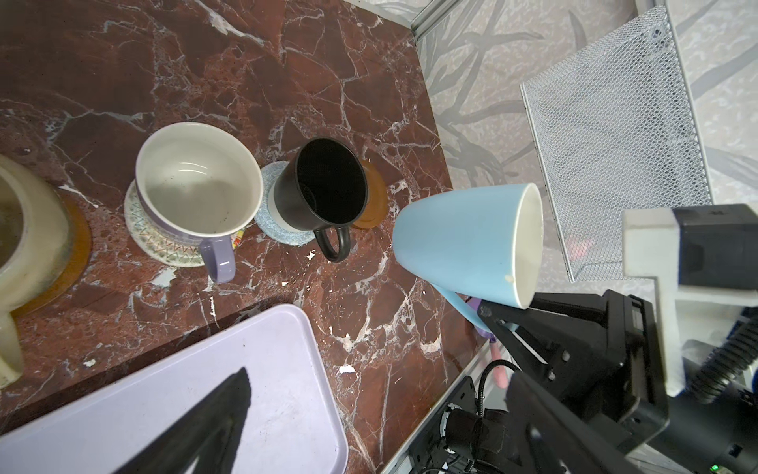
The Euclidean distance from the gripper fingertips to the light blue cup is 12 centimeters.
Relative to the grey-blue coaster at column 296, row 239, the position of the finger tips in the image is lower.
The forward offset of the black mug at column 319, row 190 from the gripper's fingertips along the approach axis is 28 centimeters.
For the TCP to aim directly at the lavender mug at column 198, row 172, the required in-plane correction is 19 centimeters left and 2 centimeters up.
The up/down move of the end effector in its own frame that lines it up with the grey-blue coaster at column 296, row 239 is 7 centimeters down.
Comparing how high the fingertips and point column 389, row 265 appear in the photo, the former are lower.
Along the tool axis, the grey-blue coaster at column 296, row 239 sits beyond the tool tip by 25 centimeters.
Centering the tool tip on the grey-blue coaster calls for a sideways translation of 11 centimeters left.
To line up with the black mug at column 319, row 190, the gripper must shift left.
